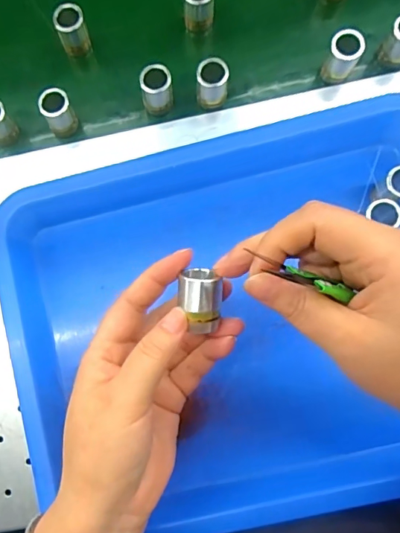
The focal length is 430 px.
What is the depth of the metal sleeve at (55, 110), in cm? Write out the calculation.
Edges: (47, 88), (68, 138)
Physical span ≈ 4.2 cm
Span in the image = sqrt((68 - 47)^2 + (138 - 88)^2) = 54 px
Depth = focal length * physical span / span in the image = 430 * 4.2 / 54 = 33.4 cm
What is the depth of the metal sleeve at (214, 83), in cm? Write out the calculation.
Edges: (212, 57), (212, 109)
Physical span ≈ 4.0 cm
Span in the image = 109 - 57 = 52 px
Depth = focal length * physical span / span in the image = 430 * 4.0 / 52 = 33.1 cm
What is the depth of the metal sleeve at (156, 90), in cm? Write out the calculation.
Edges: (152, 64), (162, 115)
Physical span ≈ 3.9 cm
Span in the image = sqrt((162 - 152)^2 + (115 - 64)^2) = 52 px
Depth = focal length * physical span / span in the image = 430 * 3.9 / 52 = 32.2 cm
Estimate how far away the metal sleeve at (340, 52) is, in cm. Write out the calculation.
Edges: (352, 28), (334, 83)
Physical span ≈ 4.4 cm
Span in the image = sqrt((352 - 334)^2 + (83 - 28)^2) = 58 px
Depth = focal length * physical span / span in the image = 430 * 4.4 / 58 = 32.6 cm
